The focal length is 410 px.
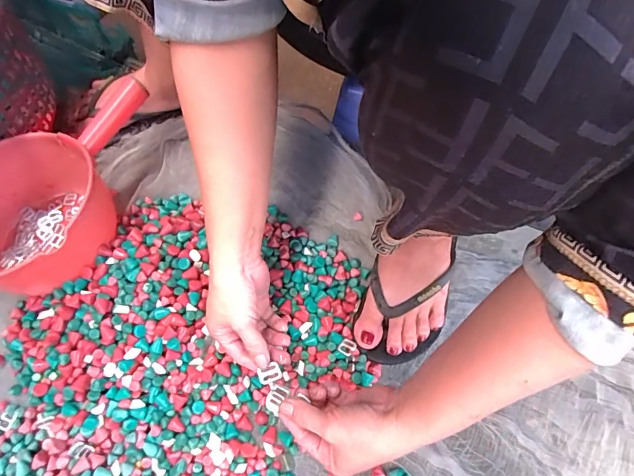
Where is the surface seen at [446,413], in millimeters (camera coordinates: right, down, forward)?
(96, 132, 310)

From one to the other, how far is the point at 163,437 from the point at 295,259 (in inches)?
9.55

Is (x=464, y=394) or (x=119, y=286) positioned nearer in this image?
(x=464, y=394)

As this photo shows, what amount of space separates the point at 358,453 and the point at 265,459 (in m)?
0.149

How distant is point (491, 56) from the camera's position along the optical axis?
0.484 feet

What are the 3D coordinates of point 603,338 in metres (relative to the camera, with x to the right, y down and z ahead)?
(0.178, 0.063, 0.264)

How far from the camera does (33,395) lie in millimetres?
414

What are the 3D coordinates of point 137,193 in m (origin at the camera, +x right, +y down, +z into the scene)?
(-0.242, -0.060, 0.532)

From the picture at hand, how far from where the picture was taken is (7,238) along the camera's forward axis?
1.649ft

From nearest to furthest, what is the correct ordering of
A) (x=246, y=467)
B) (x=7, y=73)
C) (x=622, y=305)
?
(x=622, y=305) → (x=246, y=467) → (x=7, y=73)

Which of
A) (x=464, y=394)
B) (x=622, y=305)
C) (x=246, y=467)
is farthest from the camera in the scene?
(x=246, y=467)

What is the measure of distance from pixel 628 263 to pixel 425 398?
6.46 inches

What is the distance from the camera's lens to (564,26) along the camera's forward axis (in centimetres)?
13.6

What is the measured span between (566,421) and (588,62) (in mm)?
419

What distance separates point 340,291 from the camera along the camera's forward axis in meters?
0.498

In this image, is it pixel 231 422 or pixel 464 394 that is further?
pixel 231 422

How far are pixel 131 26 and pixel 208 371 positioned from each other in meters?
0.581

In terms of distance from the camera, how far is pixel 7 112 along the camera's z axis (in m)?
0.479

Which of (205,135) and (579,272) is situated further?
(205,135)

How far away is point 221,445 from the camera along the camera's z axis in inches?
16.64

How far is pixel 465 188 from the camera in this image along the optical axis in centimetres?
21.3

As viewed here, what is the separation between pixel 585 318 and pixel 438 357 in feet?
0.364

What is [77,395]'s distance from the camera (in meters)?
0.408
